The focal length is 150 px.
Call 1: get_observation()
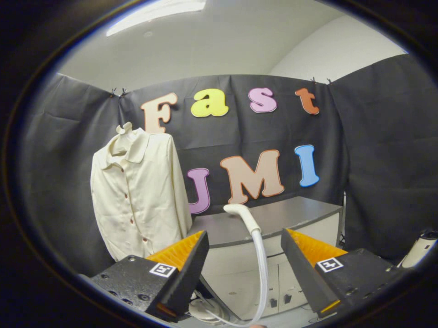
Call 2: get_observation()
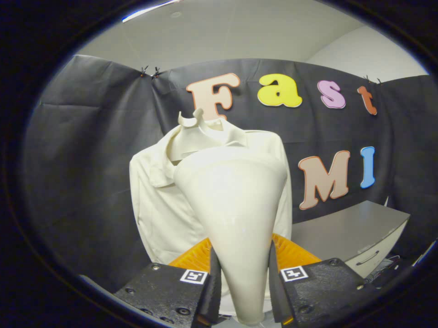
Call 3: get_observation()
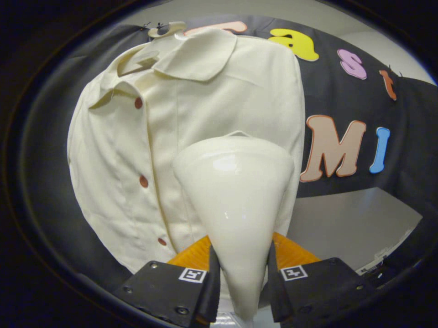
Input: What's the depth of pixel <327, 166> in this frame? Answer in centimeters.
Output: 46.7
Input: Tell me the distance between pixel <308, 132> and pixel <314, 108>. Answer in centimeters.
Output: 11.3
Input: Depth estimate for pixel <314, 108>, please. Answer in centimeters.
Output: 41.6
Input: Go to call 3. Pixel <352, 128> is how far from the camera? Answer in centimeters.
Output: 40.5
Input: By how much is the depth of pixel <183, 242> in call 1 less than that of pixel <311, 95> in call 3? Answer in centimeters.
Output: 28.7
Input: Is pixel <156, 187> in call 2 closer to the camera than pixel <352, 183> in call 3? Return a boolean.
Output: true
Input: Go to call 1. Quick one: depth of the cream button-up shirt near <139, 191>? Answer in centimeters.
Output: 43.3
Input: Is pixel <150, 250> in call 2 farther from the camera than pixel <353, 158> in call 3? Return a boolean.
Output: false
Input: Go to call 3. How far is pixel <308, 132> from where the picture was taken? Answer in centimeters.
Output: 44.6
